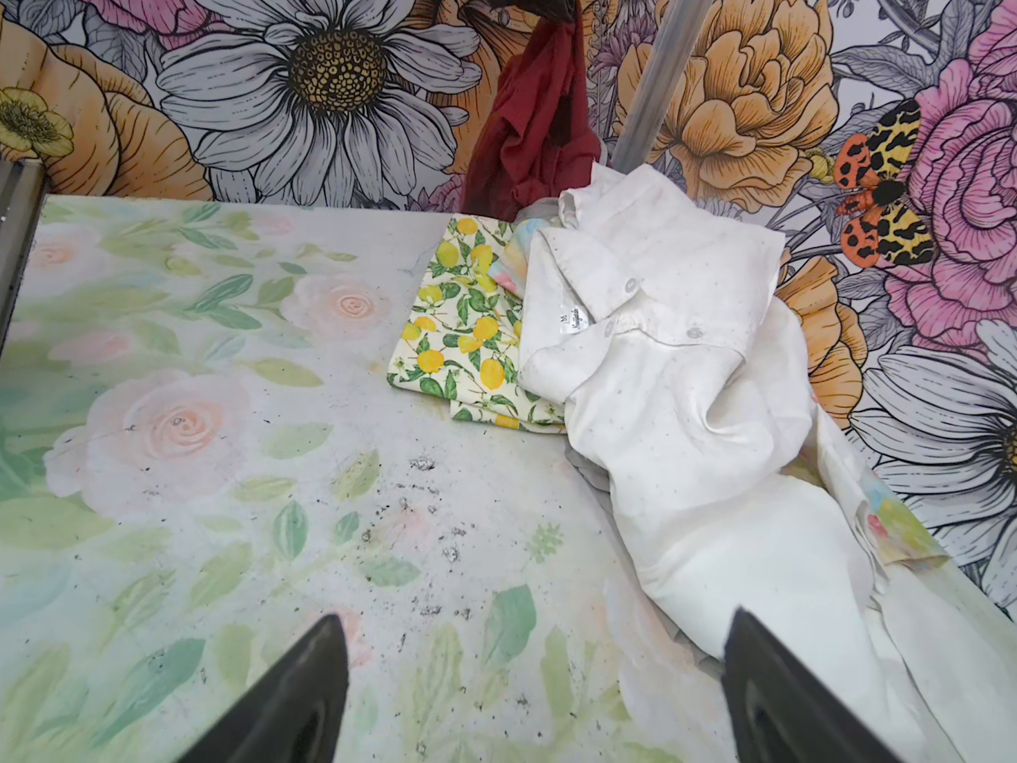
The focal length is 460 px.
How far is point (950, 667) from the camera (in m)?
0.349
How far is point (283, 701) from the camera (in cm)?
6.8
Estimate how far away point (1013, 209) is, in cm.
41.7
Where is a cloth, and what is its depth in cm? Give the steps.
Location: (537, 148)
Edges: (493, 102), (599, 140)
Size in the image = √((599 − 493)² + (140 − 102)²) = 113 px
Physical size ≈ 11.9 cm
Depth = focal length × physical size / size in the image = 460 × 11.9 / 113 = 48.4 cm
